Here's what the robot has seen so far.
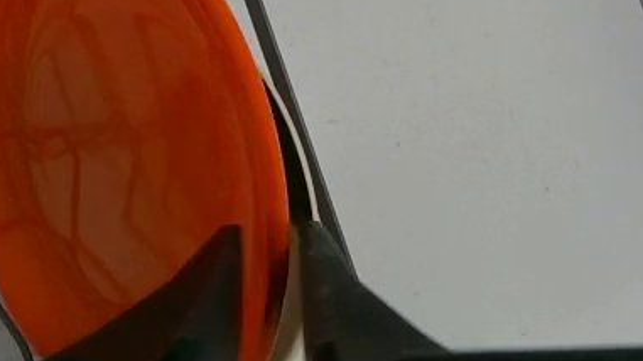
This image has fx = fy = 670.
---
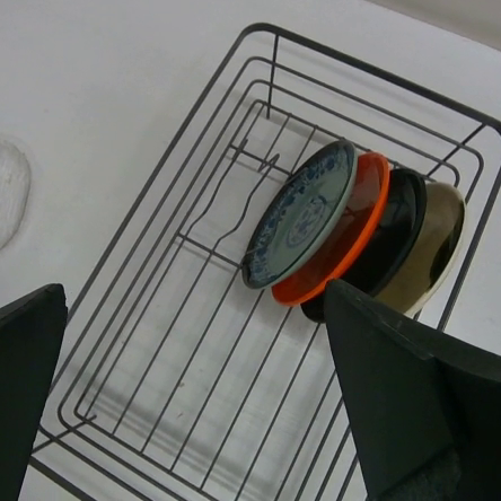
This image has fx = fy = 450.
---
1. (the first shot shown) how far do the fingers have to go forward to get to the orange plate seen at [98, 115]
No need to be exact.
45 millimeters.
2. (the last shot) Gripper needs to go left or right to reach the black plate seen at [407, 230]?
Right.
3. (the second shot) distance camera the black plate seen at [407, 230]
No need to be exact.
The camera is 318 millimeters from the black plate seen at [407, 230].
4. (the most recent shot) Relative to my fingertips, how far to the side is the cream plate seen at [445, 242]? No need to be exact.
172 millimeters to the right, roughly.
